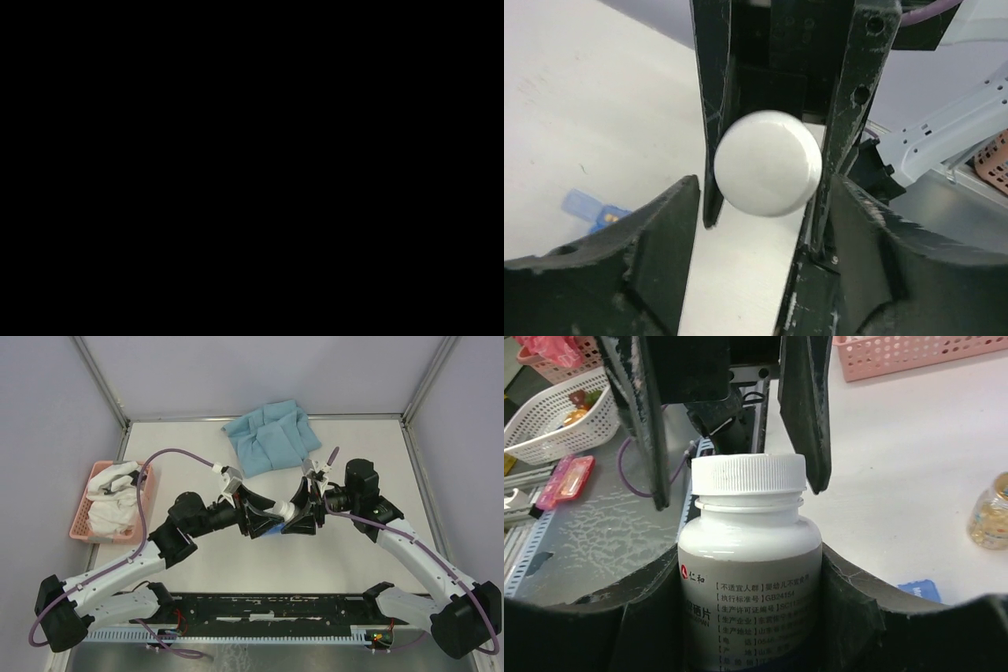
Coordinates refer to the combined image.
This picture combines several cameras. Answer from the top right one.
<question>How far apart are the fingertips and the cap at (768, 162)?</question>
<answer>1.7cm.</answer>
